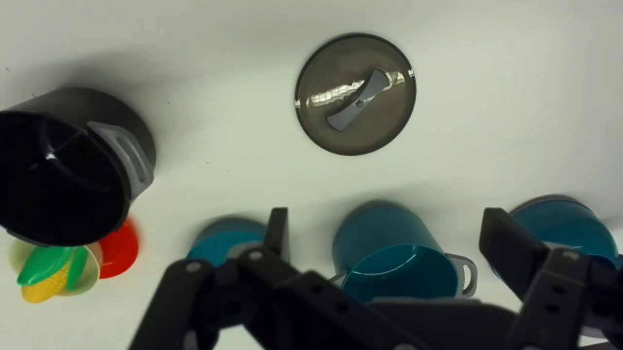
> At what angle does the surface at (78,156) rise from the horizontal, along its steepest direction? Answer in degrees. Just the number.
6
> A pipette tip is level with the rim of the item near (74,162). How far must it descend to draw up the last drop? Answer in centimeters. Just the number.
7.7
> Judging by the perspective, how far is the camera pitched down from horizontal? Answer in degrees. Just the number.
63
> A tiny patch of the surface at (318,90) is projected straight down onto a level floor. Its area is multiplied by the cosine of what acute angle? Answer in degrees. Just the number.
0
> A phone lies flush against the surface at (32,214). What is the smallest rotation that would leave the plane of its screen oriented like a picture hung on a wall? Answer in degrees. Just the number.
11
